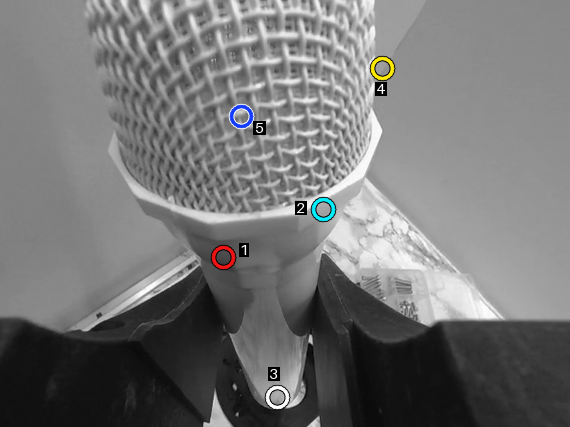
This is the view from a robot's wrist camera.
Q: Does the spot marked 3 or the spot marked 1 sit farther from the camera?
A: the spot marked 3
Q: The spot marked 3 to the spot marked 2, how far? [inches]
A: around 5.2 in
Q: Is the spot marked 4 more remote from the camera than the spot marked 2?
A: yep
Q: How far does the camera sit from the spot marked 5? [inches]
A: around 2.2 in
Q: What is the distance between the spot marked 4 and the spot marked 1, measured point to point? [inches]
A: around 24.0 in
